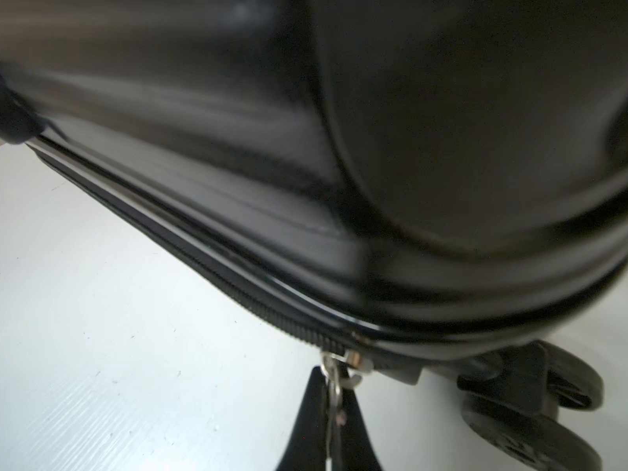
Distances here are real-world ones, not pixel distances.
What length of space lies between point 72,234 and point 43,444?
0.188 meters

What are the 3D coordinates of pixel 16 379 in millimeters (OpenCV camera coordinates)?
(-228, 103, 209)

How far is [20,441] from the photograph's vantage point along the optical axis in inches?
7.23

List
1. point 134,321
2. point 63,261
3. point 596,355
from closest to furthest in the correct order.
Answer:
point 596,355 < point 134,321 < point 63,261

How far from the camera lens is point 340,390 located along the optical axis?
7.7cm

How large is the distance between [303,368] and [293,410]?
23mm

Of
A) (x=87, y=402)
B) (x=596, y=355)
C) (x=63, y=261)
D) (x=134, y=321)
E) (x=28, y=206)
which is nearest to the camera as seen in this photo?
(x=596, y=355)

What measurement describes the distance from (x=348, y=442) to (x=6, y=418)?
0.273 meters

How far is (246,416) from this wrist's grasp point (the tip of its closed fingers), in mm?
101

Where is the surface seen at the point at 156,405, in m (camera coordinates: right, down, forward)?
(-0.105, 0.106, 0.181)

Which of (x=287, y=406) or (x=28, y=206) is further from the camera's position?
(x=28, y=206)

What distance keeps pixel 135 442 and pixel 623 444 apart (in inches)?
10.79

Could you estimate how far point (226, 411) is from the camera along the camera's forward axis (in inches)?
6.73

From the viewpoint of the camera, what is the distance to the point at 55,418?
18.8 cm

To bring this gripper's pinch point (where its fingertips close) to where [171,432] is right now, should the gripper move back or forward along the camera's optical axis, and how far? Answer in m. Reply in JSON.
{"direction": "forward", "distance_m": 0.074}

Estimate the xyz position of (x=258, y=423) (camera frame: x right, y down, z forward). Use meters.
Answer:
(-0.034, 0.108, 0.164)

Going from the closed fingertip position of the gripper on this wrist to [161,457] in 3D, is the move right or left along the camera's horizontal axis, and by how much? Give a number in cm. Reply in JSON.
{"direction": "left", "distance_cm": 9.5}

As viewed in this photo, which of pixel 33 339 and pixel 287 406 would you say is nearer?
pixel 287 406

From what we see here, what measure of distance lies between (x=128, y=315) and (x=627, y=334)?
1.151 feet

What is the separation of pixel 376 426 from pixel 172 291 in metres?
0.184

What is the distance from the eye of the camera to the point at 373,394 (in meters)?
0.161

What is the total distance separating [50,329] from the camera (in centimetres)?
22.8

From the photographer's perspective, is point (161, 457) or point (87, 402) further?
point (87, 402)

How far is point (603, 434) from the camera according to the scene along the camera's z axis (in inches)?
5.29

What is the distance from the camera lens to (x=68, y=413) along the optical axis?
0.188 meters

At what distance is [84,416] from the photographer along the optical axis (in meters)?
0.185

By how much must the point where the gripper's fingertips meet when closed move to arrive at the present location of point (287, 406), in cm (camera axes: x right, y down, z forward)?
(-1.9, 5.0, 7.0)
